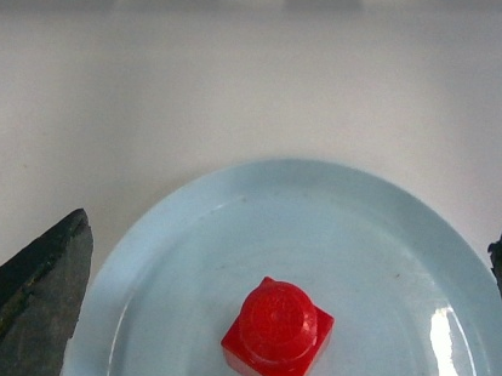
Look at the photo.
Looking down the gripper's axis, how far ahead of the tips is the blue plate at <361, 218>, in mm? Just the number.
114

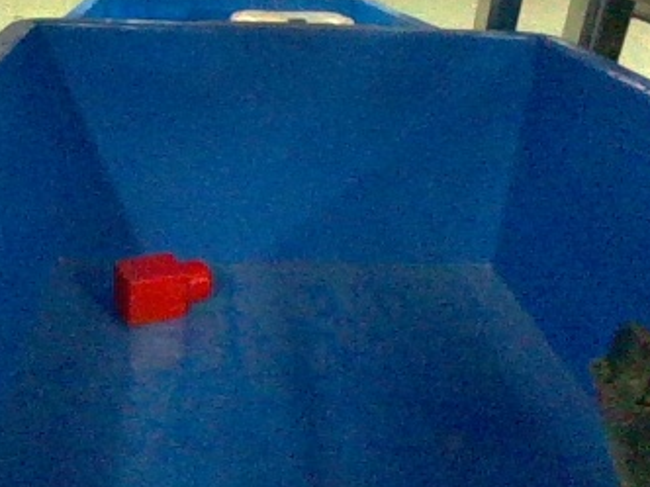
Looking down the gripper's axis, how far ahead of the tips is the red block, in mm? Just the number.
297

